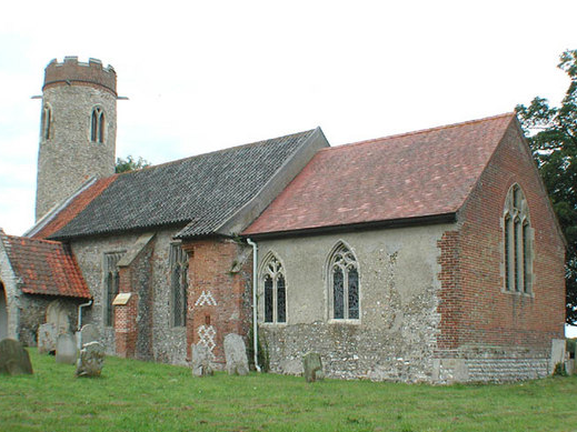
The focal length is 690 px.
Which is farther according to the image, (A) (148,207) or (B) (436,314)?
(A) (148,207)

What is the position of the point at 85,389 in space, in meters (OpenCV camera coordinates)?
(-4.05, 3.46, 13.85)

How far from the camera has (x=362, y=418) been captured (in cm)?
1104

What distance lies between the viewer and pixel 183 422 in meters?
10.2

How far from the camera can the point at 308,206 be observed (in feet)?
73.4

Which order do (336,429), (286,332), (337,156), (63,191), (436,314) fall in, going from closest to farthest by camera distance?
(336,429) < (436,314) < (286,332) < (337,156) < (63,191)

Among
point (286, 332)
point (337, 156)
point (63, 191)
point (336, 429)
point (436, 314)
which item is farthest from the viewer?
point (63, 191)

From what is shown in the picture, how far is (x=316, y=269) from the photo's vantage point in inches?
820

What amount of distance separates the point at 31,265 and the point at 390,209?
15.7m

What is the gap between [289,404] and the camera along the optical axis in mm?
12728

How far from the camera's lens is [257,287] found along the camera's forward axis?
22274mm

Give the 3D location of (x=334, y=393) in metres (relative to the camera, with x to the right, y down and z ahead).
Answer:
(0.99, 3.87, 14.99)

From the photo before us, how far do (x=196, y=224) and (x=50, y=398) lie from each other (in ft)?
37.1

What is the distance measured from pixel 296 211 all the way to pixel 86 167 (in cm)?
1851

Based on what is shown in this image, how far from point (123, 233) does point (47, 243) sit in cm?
415

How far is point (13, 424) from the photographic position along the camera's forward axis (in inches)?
370

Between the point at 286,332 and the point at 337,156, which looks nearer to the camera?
the point at 286,332

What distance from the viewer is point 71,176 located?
36.7 meters

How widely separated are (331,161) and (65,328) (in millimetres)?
12617

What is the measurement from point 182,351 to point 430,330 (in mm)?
9721

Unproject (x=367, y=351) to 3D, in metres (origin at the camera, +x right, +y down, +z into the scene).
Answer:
(2.20, 3.78, 19.18)

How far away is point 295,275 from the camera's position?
21.3 m

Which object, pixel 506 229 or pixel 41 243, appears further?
pixel 41 243
